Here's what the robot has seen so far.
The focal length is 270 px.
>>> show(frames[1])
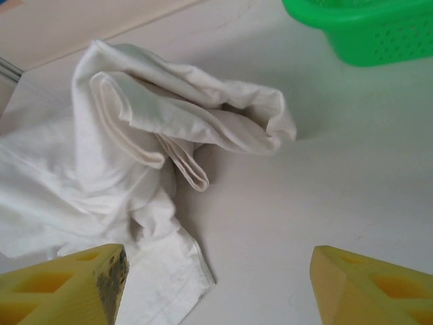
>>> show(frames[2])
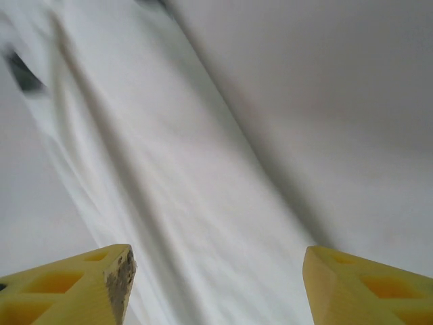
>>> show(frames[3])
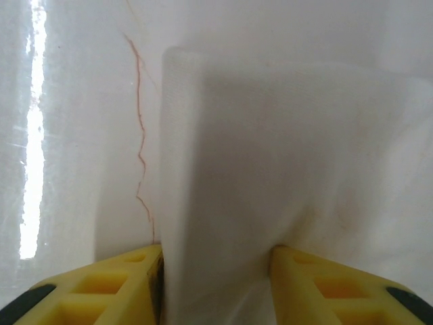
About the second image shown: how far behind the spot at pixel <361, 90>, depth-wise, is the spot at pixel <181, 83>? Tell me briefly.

by 0.042 m

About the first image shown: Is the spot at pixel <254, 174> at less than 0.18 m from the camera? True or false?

false

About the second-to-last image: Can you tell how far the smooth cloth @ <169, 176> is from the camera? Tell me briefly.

I'd estimate 0.193 m.

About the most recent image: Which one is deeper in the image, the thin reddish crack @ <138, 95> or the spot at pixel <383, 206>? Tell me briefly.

The spot at pixel <383, 206> sits farther back.

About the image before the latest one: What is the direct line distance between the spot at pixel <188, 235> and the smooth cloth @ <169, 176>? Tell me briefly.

Best guess: 0.044 m.

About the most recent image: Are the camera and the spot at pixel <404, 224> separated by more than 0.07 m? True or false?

true

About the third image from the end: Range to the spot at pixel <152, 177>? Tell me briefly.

0.235 m.

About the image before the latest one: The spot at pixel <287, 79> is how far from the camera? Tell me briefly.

Estimated at 0.154 m.

